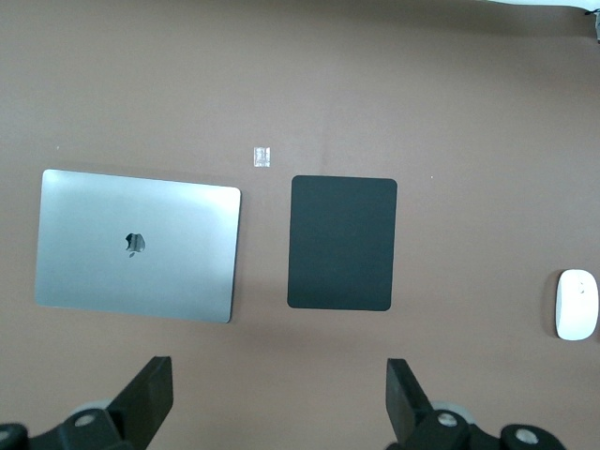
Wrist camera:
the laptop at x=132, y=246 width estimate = 0.207 metres.
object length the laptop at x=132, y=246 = 0.304 metres.
